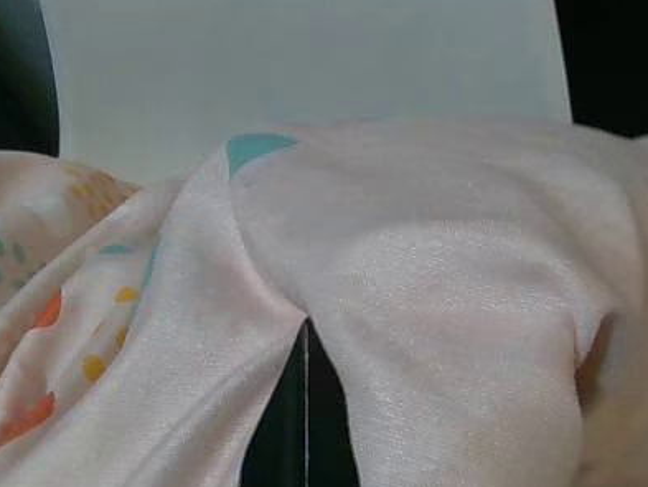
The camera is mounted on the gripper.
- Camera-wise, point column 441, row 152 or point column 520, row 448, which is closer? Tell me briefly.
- Point column 520, row 448 is nearer the lens.
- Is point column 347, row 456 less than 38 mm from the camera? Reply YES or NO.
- NO.
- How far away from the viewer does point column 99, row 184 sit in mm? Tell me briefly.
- About 193 mm from the camera.
